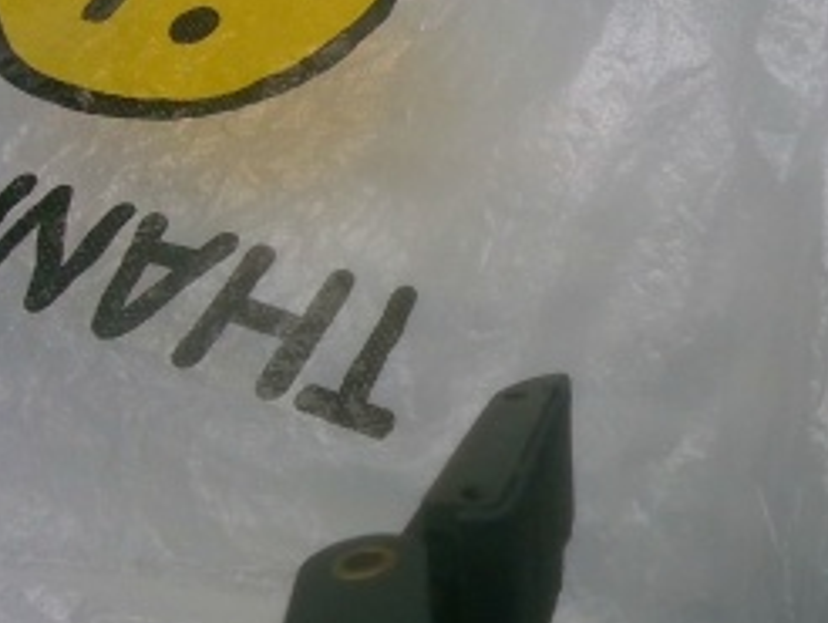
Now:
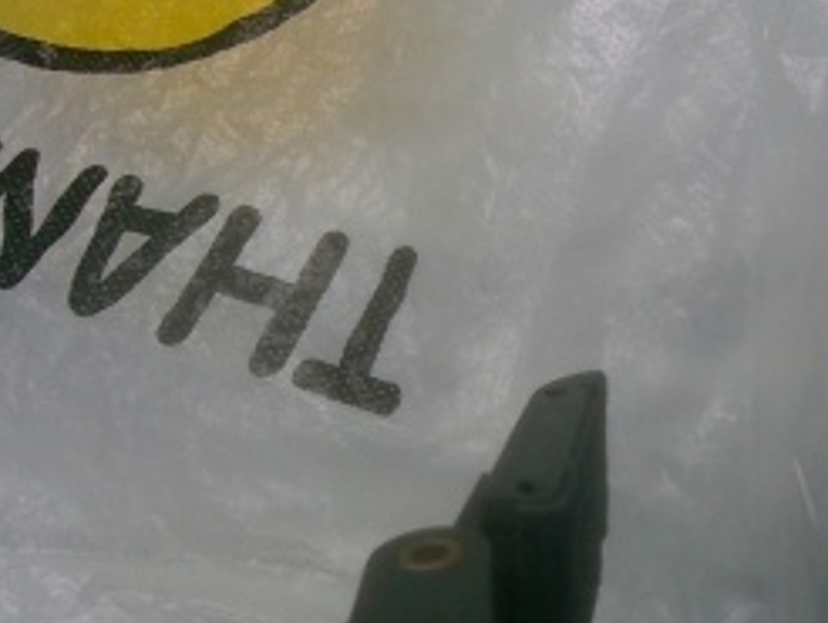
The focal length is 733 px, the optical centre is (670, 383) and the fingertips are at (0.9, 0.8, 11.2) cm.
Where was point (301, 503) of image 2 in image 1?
[291, 520]
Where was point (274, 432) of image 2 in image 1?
[273, 452]
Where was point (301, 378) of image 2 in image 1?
[302, 402]
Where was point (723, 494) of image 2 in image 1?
[691, 523]
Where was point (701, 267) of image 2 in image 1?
[677, 315]
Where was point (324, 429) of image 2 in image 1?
[321, 450]
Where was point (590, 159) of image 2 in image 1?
[580, 216]
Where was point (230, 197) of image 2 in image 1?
[248, 236]
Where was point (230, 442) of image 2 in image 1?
[231, 460]
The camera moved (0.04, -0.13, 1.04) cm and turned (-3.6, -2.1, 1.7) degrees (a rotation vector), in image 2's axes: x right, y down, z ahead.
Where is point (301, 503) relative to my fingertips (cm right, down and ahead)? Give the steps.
Same point in image 1: (291, 520)
Lens distortion: small
Without the rotation = (291, 520) rotated by (3.6, 2.1, -1.7) degrees = (331, 481)
Parallax in x = 331 - 301 = 30 px
Pixels from centre = 331 - 670 = -339 px
Depth = (focal length × move right - pixels from centre × move ahead) / parallax = (733 × 0.04 - (-339) × 1.04) / 30 = (29.32 - (-352.56)) / 30 = 381.88 / 30 = 12.7 cm
Right of the camera = (x - centre x) × depth / focal length = (301 - 670) × 12.7 / 733 = -6.4 cm
Down from the camera = (y - centre y) × depth / focal length = (503 - 383) × 12.7 / 733 = 2.1 cm
From the fingertips = (right, down, depth) - fingertips = (-6.4, 2.1, 12.7) - (0.9, 0.8, 11.2) = (-7.3, 1.3, 1.5) cm
Between the fingers? no
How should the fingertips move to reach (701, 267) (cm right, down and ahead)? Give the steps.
Same point in image 1: (677, 315)
Lens distortion: small
Without the rotation = (677, 315) rotated by (3.6, 2.1, -1.7) degrees = (701, 268)
Parallax in y = 268 - 267 = 1 px, too small to triangulate
Estimated depth ≈ 14.2 cm
Right of the camera = (x - centre x) × depth / focal length = (701 - 670) × 14.2 / 733 = 0.6 cm
Down from the camera = (y - centre y) × depth / focal length = (267 - 383) × 14.2 / 733 = -2.2 cm
From the fingertips = (right, down, depth) - fingertips = (0.6, -2.2, 14.2) - (0.9, 0.8, 11.2) = (-0.3, -3.0, 3.0) cm
Between the fingers? no
